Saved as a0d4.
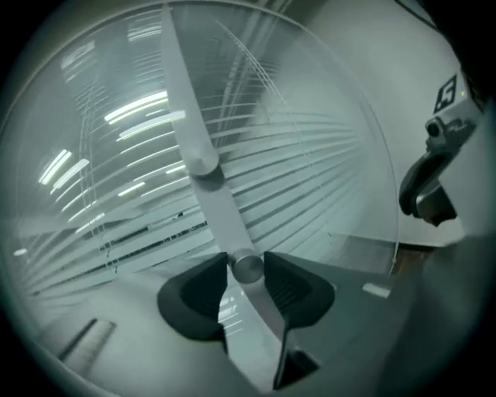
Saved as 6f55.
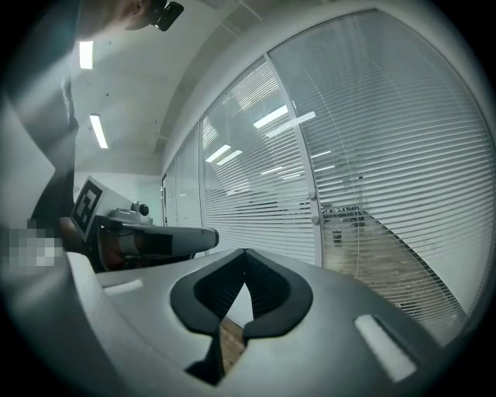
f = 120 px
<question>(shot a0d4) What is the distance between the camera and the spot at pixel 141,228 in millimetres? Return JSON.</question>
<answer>{"estimate_mm": 96}</answer>
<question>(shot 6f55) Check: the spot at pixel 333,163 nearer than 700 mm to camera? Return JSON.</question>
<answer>{"estimate": true}</answer>
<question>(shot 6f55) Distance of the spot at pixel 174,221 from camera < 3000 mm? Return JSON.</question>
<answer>{"estimate": true}</answer>
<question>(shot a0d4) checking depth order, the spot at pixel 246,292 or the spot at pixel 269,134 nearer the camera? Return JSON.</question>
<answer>{"estimate": "spot at pixel 246,292"}</answer>
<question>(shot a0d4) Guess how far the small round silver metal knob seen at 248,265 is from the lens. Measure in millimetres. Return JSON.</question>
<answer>{"estimate_mm": 105}</answer>
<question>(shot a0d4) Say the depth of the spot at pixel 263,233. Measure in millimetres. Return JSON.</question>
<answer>{"estimate_mm": 144}</answer>
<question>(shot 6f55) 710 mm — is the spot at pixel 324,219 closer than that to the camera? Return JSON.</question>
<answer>{"estimate": true}</answer>
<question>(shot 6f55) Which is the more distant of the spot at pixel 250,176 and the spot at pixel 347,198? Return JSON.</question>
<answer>{"estimate": "spot at pixel 250,176"}</answer>
